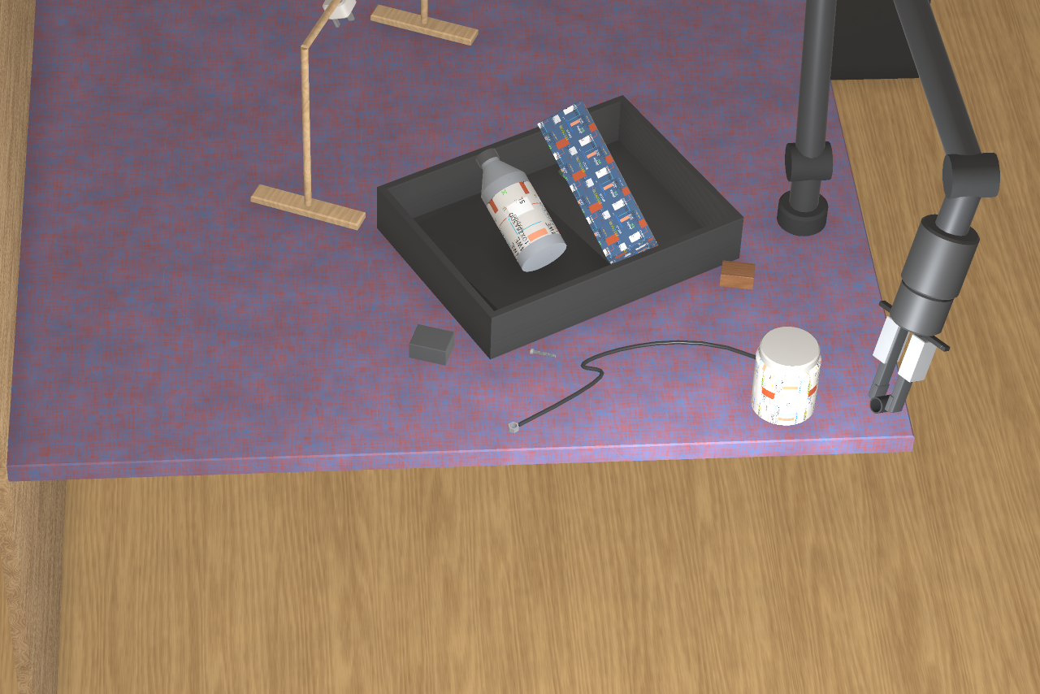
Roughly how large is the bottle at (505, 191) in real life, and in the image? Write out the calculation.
True span ≈ 17.6 cm
Opposite edges: (483, 152), (547, 263)
Apparent span = sqrt((547 - 483)^2 + (263 - 152)^2) = 128 px
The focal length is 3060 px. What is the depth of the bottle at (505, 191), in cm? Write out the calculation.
Depth = focal length * true span / apparent span = 3060 * 17.6 / 128 = 420.8 cm
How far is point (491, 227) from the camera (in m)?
4.182
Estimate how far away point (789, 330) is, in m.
3.938
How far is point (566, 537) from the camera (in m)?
4.823
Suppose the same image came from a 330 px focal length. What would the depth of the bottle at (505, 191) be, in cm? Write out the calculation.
Depth = focal length * true span / apparent span = 330 * 17.6 / 128 = 45.4 cm
